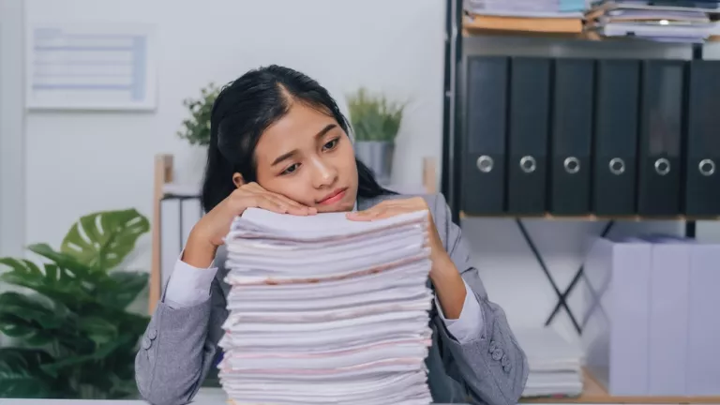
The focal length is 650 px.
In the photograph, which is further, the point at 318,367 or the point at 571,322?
the point at 571,322

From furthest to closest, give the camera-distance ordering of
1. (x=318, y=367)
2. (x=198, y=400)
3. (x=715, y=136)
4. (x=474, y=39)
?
(x=474, y=39) > (x=715, y=136) > (x=198, y=400) > (x=318, y=367)

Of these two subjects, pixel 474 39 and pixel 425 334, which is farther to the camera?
pixel 474 39

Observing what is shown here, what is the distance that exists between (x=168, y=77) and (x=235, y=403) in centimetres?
133

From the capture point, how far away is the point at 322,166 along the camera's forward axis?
0.78m

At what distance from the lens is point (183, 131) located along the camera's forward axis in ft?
5.82

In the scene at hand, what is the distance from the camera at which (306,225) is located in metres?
0.61

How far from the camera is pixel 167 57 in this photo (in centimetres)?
176

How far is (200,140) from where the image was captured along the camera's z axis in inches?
61.9

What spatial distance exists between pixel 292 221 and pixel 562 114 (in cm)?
103

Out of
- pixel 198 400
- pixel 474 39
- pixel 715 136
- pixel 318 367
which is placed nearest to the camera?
pixel 318 367

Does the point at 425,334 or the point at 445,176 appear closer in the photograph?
the point at 425,334

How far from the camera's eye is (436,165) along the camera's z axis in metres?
1.66

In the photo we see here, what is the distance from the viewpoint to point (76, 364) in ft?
5.29

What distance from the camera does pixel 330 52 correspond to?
1.76 m

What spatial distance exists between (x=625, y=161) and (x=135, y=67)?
126 centimetres

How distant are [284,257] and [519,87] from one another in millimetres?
1023

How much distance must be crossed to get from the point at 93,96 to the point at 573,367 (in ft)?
4.63

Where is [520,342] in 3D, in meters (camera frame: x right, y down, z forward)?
(0.40, 0.35, 1.63)

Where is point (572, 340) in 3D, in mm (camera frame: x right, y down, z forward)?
(598, 389, 1840)

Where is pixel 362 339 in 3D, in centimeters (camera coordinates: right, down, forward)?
(0, 12, 58)

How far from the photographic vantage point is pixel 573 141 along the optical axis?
4.87 ft

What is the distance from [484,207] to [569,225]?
0.46 m
